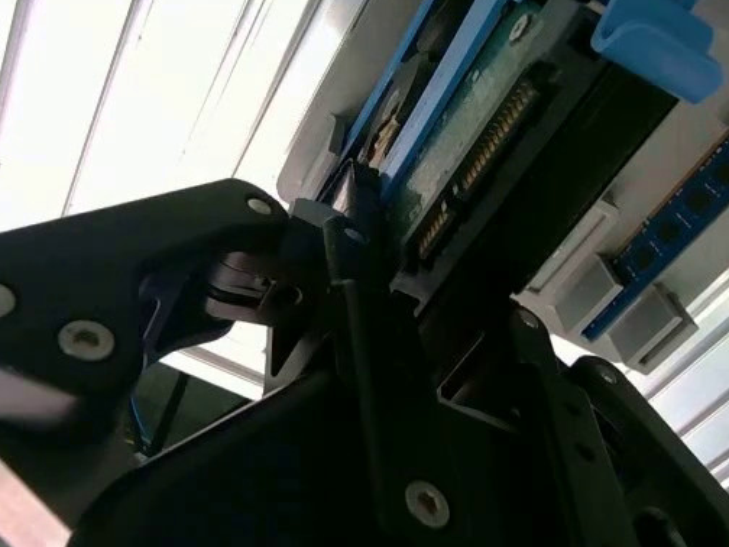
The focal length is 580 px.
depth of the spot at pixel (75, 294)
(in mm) 73 millimeters
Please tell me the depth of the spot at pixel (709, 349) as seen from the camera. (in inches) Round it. 12 inches
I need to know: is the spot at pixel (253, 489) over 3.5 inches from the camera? no
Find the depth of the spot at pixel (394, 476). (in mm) 66 millimeters
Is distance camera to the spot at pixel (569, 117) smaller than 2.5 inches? no
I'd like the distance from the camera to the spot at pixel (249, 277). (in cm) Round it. 11 centimeters
